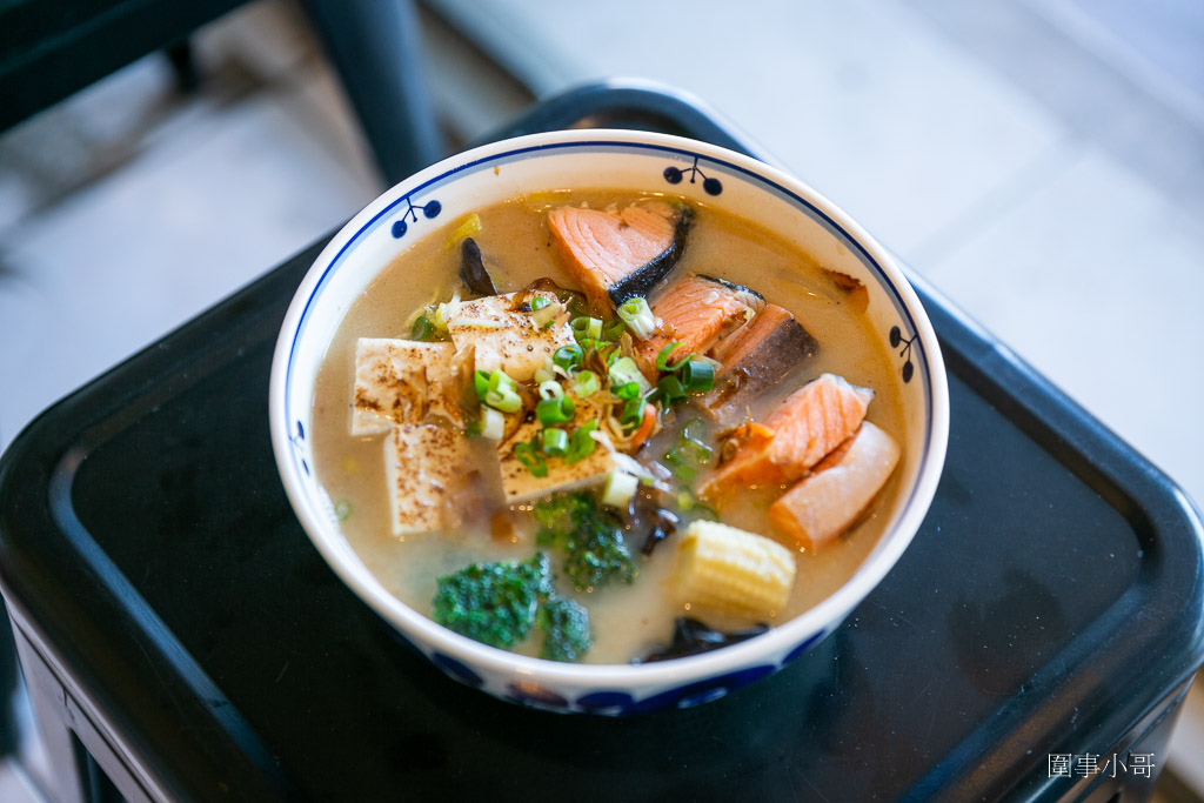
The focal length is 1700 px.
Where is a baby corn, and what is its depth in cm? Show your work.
Location: (734, 570)
Edges: (680, 553), (790, 588)
Apparent span = sqrt((790 - 680)^2 + (588 - 553)^2) = 115 px
Physical span ≈ 3.3 cm
Depth = focal length * physical span / apparent span = 1700 * 3.3 / 115 = 48.8 cm
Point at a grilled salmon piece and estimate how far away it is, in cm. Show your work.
Location: (796, 435)
Edges: (706, 494), (867, 388)
Apparent span = sqrt((867 - 706)^2 + (494 - 388)^2) = 193 px
Physical span ≈ 5.8 cm
Depth = focal length * physical span / apparent span = 1700 * 5.8 / 193 = 51.1 cm
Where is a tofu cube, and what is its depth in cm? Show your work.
Location: (422, 475)
Edges: (414, 533), (430, 423)
Apparent span = sqrt((430 - 414)^2 + (533 - 423)^2) = 111 px
Physical span ≈ 3.3 cm
Depth = focal length * physical span / apparent span = 1700 * 3.3 / 111 = 50.5 cm
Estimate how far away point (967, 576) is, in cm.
52.6
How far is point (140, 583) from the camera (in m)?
0.520
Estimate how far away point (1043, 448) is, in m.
0.554
